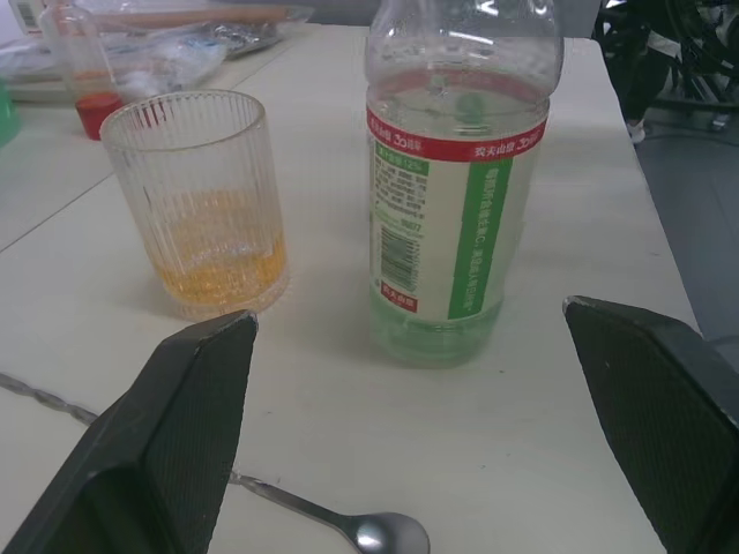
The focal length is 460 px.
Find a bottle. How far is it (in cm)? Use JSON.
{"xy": [463, 74], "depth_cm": 14.1}
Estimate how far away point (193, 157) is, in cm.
17.9
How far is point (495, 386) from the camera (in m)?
0.195
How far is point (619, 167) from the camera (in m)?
0.339
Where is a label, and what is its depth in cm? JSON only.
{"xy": [447, 196], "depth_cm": 15.6}
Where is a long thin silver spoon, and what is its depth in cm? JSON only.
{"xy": [373, 533], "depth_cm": 15.1}
